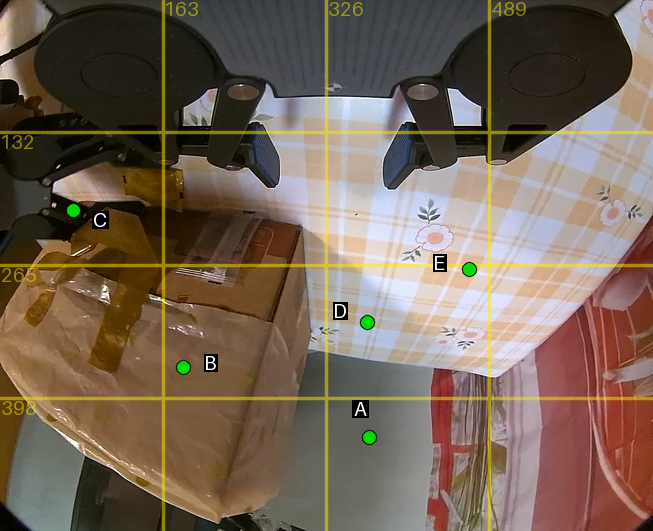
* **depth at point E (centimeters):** 25.7
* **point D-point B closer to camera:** point B
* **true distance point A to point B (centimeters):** 115.8
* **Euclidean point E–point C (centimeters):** 35.9
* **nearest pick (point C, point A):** point C
